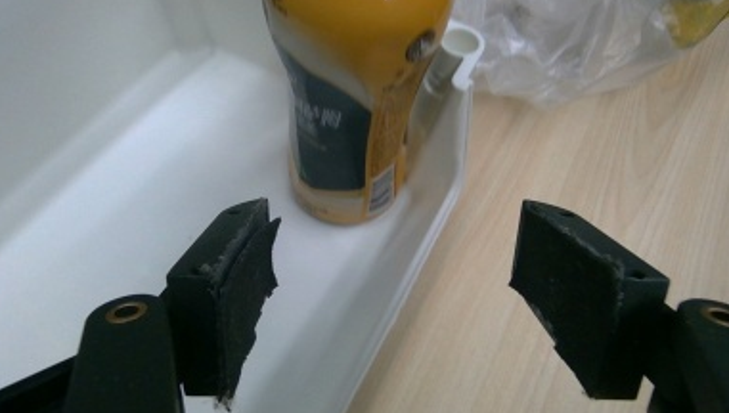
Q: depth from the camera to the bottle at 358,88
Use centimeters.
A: 13.0cm.
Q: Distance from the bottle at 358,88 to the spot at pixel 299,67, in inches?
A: 0.8in.
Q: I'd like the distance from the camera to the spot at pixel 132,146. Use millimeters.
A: 233mm.
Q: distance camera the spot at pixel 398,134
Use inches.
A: 6.6in.
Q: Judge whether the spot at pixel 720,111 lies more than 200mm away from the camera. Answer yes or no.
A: Yes.
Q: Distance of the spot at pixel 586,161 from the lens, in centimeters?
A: 24.8cm.
